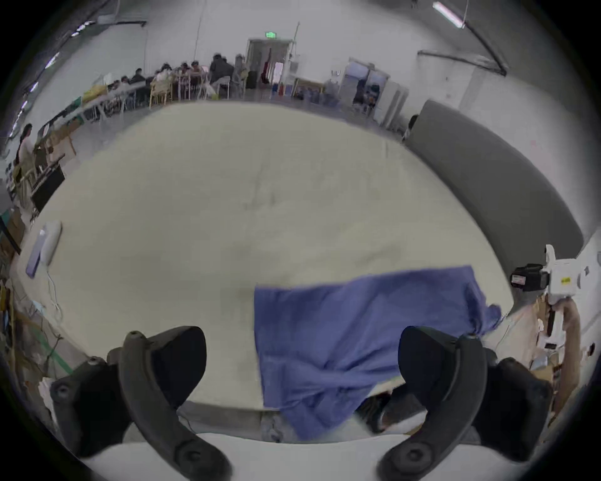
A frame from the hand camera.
Operator: Depth estimate for point 283,248, please.
Robot: About 0.297 m.
Operator: Which has the larger depth value, point 303,206 or point 188,257?
Robot: The more distant is point 303,206.
Operator: Which one is farther, camera-wise: point 398,101 or point 424,193?
Robot: I think point 398,101.
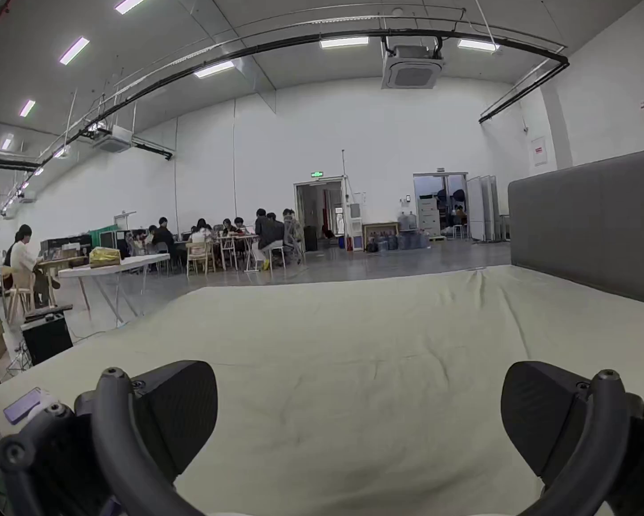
Operator: Depth estimate for point 171,170, please.
Robot: About 7.759 m.
Operator: Which has the larger depth value, point 370,301 or point 458,228?
Robot: The more distant is point 458,228.
Operator: Which one is farther, camera-wise: point 525,165 or point 347,303?
Robot: I think point 525,165.
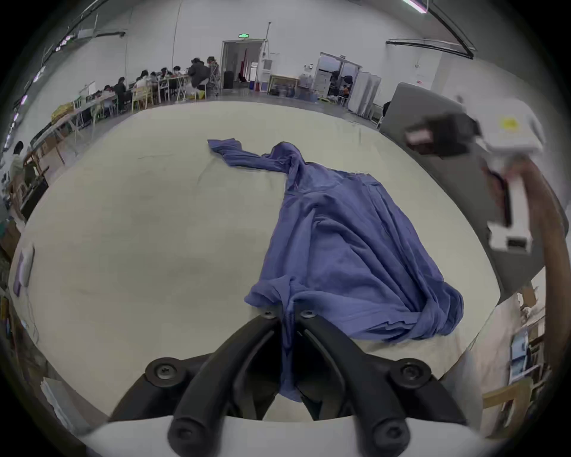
Operator: Depth estimate for point 412,157, please.
Robot: About 0.855 m.
Operator: Which has the larger depth value, point 145,235 or point 413,329?
Robot: The more distant is point 145,235.
Operator: Which one is farther, camera-wise: point 233,285 or point 230,131?
Robot: I think point 230,131.
